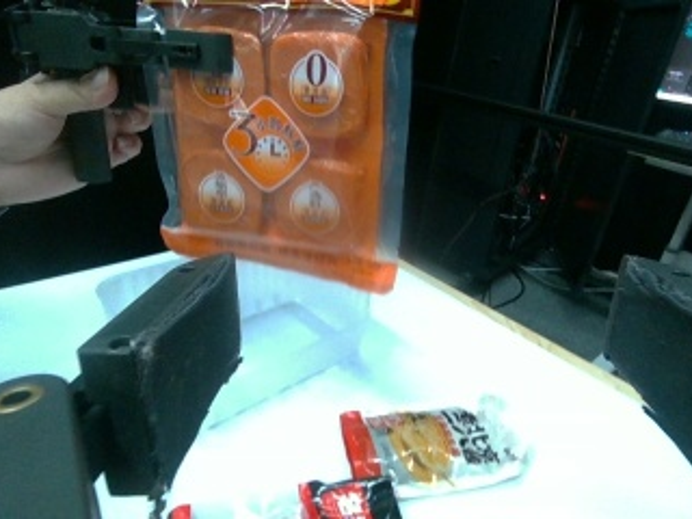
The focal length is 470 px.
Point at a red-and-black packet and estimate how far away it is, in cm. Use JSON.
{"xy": [355, 498], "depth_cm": 34.1}
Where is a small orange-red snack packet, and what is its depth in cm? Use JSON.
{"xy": [282, 135], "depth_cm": 31.0}
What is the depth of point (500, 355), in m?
0.542
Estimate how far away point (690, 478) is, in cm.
41.1
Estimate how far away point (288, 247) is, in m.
0.340
